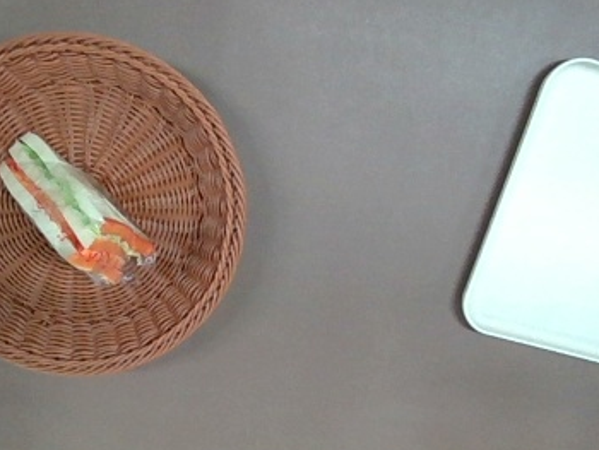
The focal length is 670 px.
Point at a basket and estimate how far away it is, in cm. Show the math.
Location: (108, 106)
Edges: (71, 35), (71, 373)
Apparent size = 373 - 35 = 338 px
Actual size ≈ 28.7 cm
Depth = focal length * actual size / apparent size = 670 * 28.7 / 338 = 56.9 cm
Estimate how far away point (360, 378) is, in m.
0.655
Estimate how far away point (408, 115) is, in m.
0.603
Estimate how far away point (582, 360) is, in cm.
65.5
